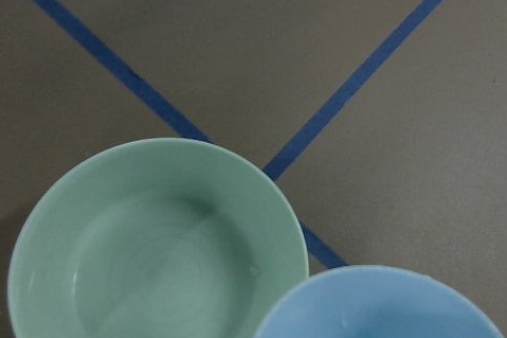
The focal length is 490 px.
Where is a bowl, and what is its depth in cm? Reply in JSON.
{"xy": [154, 259], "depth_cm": 24.4}
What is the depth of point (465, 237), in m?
0.30
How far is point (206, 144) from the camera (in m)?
0.23
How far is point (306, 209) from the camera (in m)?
0.28
